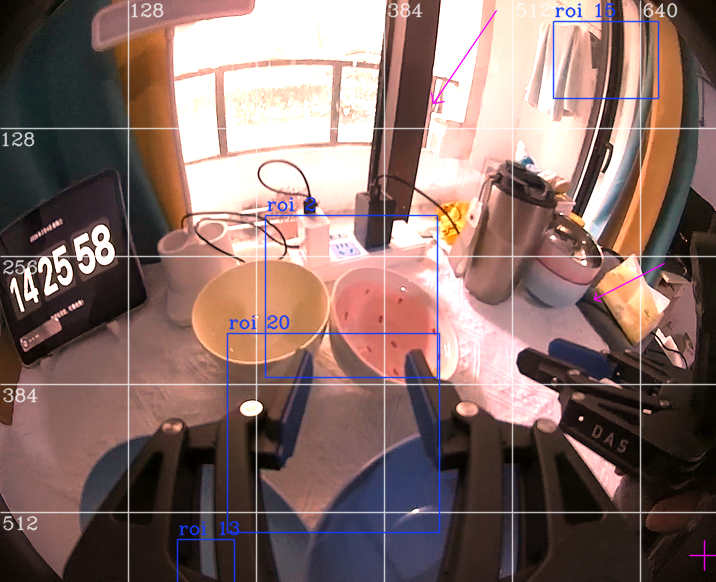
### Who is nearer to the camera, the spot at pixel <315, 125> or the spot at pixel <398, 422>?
the spot at pixel <398, 422>

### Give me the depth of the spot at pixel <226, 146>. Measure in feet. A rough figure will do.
5 ft

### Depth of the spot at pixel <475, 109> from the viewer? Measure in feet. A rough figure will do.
5 ft

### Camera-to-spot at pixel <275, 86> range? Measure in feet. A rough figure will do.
4 ft

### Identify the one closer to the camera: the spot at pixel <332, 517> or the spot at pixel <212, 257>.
the spot at pixel <332, 517>

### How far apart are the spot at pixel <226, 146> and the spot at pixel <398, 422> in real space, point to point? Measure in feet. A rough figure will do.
6 ft

